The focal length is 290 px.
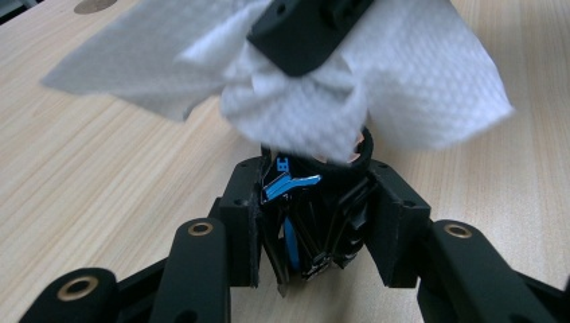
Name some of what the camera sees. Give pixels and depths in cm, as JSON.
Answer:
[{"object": "white wipe", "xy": [377, 88], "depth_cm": 8.2}]

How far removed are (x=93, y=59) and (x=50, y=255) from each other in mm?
122

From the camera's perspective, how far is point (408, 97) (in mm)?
83

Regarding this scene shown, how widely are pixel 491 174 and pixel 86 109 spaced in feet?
0.849

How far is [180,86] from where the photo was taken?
0.082 meters

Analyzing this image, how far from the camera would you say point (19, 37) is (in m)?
0.298

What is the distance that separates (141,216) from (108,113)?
97 mm

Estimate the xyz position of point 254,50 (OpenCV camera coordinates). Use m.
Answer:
(-0.008, -0.030, 0.078)

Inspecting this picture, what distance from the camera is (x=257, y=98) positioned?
80 mm

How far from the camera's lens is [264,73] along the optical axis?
80 mm

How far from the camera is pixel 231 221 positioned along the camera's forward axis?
2.81 inches

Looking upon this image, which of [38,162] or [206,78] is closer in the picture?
[206,78]

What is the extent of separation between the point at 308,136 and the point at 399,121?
0.104ft

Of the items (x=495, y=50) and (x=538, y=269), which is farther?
(x=495, y=50)

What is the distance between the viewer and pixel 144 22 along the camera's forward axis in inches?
2.76

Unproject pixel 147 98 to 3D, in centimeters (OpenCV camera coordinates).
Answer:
(-3.9, -1.8, 8.3)

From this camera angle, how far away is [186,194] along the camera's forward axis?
155 mm

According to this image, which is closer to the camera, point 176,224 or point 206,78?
point 206,78
